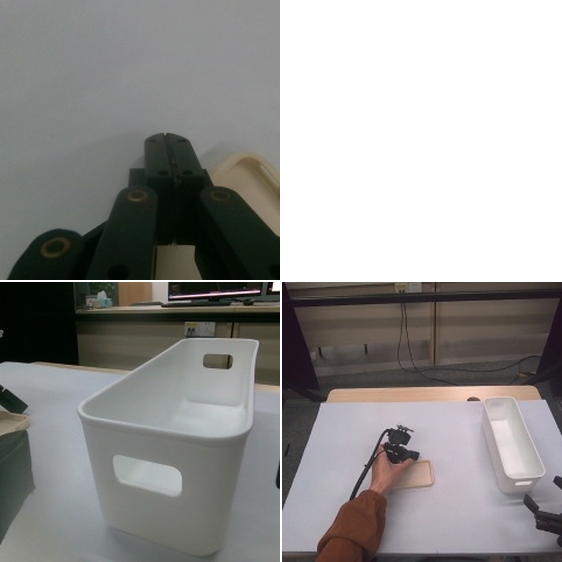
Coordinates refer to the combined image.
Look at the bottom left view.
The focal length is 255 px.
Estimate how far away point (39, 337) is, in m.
1.555
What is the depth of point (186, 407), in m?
0.372
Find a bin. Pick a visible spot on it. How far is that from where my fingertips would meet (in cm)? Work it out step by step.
Where the fingertips would meet: pixel (150, 436), depth ≈ 11.2 cm
Bin: pixel (175, 440), depth ≈ 12.2 cm
Ahead = object depth − fingertip depth = 12.2 − 11.2 = 1.0 cm
Right of the fingertips ≈ 1.3 cm
Down from the fingertips ≈ 0.2 cm
Distance = √(ahead² + right² + down²) = √(1.0² + 1.3² + 0.2²) = 1.7 cm
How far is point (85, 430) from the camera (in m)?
0.149
